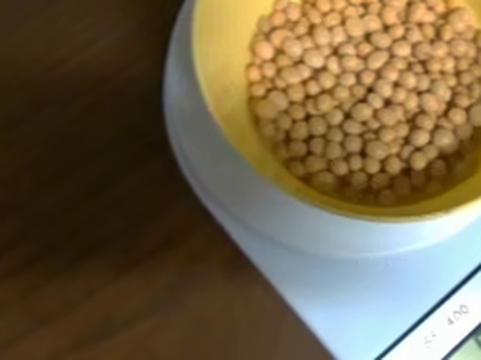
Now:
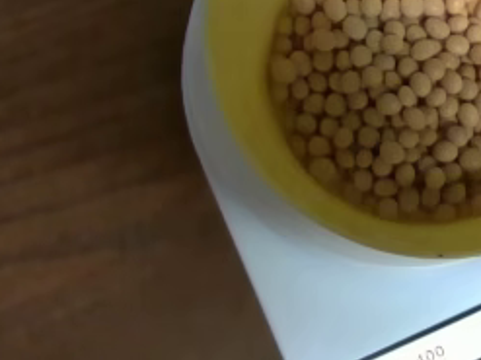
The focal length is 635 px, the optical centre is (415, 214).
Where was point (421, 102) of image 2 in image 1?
[387, 102]
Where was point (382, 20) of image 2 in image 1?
[334, 46]
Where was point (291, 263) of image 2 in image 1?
[316, 275]
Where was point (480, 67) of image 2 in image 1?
[425, 61]
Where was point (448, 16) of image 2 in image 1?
[386, 27]
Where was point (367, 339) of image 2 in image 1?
[400, 318]
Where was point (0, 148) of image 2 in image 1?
[24, 258]
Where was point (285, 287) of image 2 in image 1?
[317, 295]
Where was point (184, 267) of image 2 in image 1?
[220, 312]
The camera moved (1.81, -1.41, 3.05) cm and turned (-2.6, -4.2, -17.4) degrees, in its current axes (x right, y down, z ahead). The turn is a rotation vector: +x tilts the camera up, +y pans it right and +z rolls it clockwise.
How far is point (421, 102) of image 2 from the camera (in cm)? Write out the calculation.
In image 1: (387, 102)
Lens distortion: small
With the camera's turn undone = (387, 102) rotated by (2.6, 4.2, 17.4) degrees = (472, 76)
Disparity in x = 472 − 421 = 51 px
Pixels from centre = 472 − 415 = 57 px
Depth = (focal length × move right − pixels from centre × move ahead) / disparity = (635 × 1.81 − 57 × 3.05) / 51 = (1149.35 − 173.85) / 51 = 975.5 / 51 = 19.1 cm
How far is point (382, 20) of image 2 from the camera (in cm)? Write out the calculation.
In image 1: (334, 46)
Lens distortion: small
With the camera's turn undone = (334, 46) rotated by (2.6, 4.2, 17.4) degrees = (438, 6)
Disparity in x = 438 − 382 = 56 px
Pixels from centre = 438 − 415 = 23 px
Depth = (focal length × move right − pixels from centre × move ahead) / disparity = (635 × 1.81 − 23 × 3.05) / 56 = (1149.35 − 70.15) / 56 = 1079.2 / 56 = 19.3 cm
